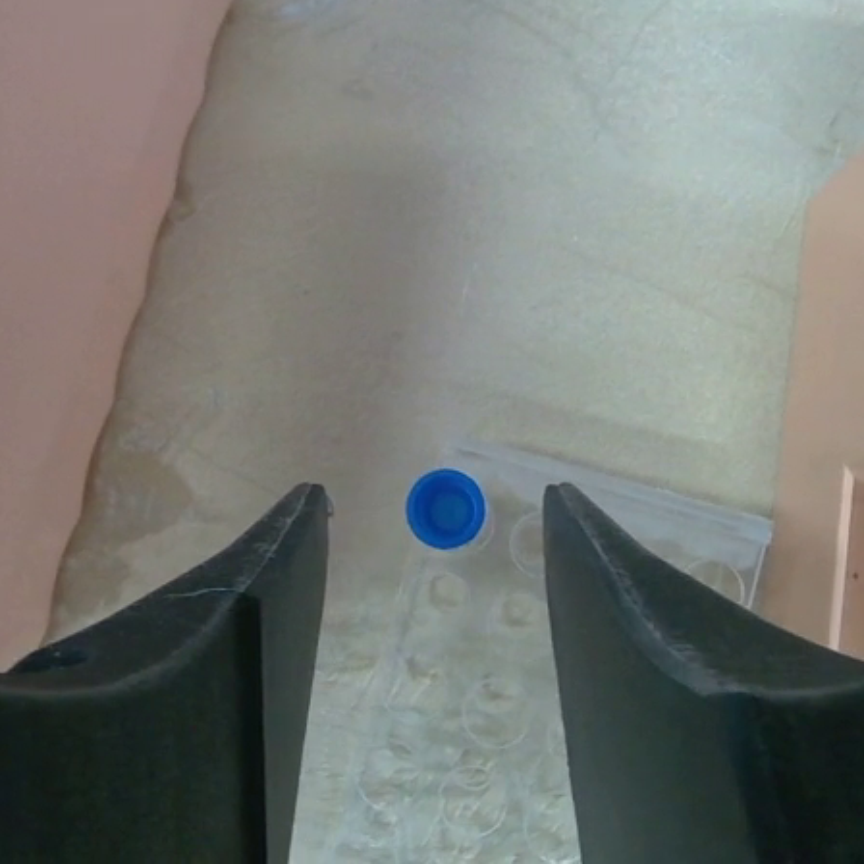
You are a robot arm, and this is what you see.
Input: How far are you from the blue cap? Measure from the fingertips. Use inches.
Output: 0.5 in
